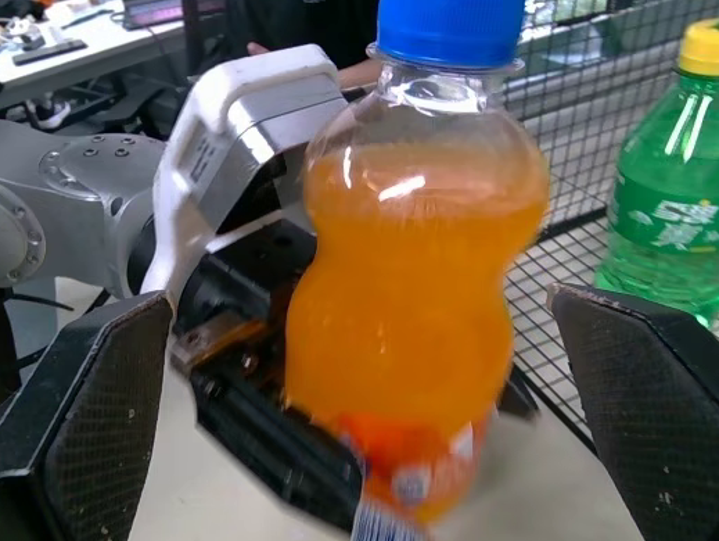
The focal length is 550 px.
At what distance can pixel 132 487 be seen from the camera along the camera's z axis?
0.252ft

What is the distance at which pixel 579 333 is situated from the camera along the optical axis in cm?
9.5

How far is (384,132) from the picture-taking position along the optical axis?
11.1 cm

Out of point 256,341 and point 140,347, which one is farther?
point 256,341

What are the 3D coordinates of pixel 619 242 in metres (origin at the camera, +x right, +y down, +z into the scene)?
(0.131, -0.014, 0.285)

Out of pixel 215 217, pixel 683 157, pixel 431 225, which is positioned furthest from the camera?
pixel 683 157

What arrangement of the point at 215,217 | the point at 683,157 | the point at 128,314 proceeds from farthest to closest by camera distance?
the point at 683,157, the point at 215,217, the point at 128,314

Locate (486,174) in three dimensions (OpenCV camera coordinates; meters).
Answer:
(0.024, -0.019, 0.108)

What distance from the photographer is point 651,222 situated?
0.262m

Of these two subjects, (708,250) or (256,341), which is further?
(708,250)

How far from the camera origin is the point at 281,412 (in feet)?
0.456

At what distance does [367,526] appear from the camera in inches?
4.90

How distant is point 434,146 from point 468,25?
0.87 inches

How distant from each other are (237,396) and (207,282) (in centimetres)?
3.6

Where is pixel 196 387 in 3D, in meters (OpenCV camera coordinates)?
(-0.044, 0.031, 0.144)

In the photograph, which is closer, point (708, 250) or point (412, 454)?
point (412, 454)

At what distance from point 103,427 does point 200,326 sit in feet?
0.278

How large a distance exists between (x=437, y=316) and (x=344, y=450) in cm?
4.1

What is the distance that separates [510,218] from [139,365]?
75mm

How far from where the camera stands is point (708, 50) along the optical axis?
0.232m

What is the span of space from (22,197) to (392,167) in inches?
6.39

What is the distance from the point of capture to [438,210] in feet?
0.355

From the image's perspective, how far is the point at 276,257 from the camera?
0.162 metres
